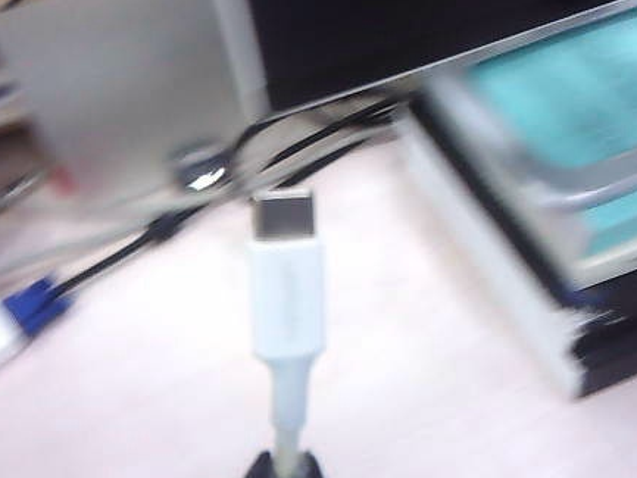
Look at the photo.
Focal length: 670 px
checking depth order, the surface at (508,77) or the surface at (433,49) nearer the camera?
The surface at (433,49) is nearer.
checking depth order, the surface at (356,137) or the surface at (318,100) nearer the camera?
The surface at (318,100) is nearer.
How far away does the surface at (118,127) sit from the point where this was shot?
Depth: 453 mm.
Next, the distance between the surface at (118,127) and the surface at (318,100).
Approximately 223 mm.
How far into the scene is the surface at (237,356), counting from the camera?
408 mm from the camera.
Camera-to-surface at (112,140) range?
Roughly 460 mm.
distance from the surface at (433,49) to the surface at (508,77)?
They're about 137 mm apart.
